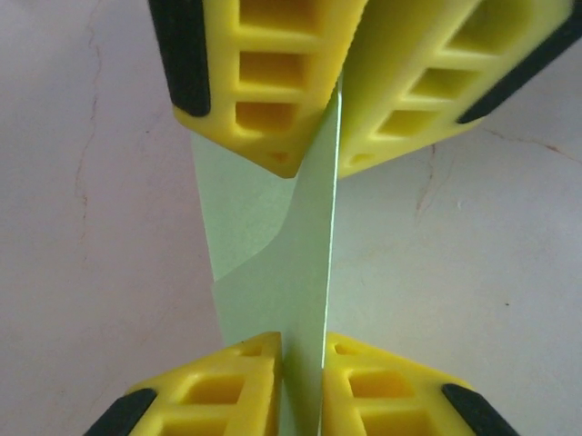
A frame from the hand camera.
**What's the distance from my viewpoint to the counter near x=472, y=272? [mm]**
104 millimeters

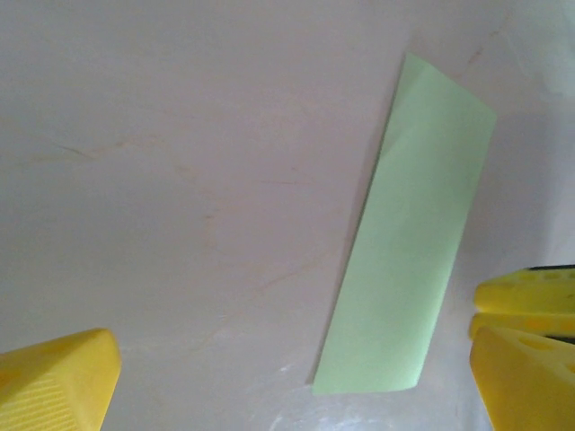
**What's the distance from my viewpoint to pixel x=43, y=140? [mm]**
108 millimeters

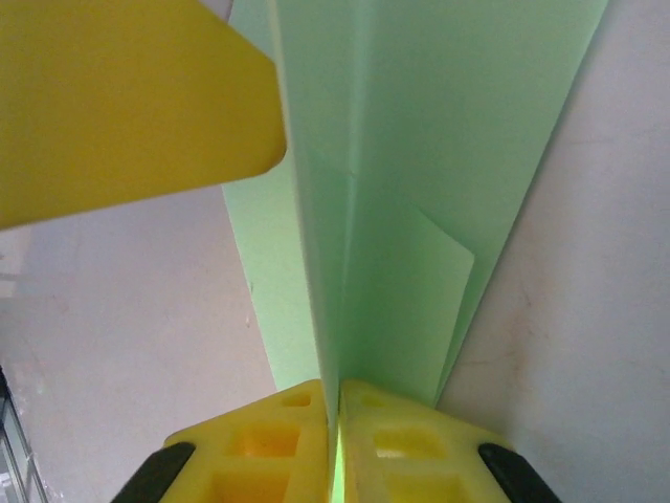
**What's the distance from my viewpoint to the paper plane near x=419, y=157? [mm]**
82 millimeters

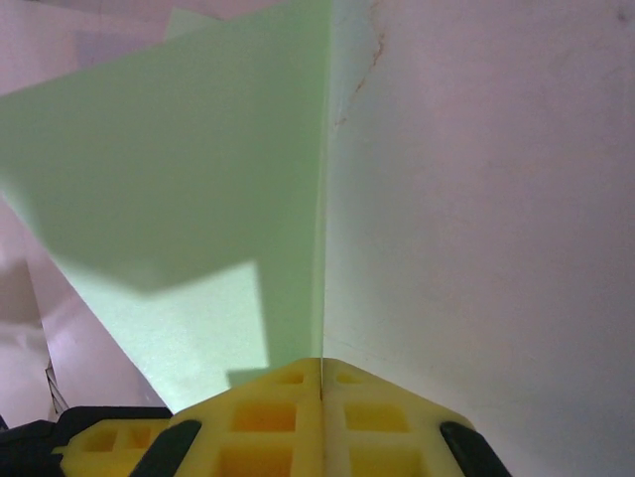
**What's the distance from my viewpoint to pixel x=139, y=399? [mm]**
286 millimeters

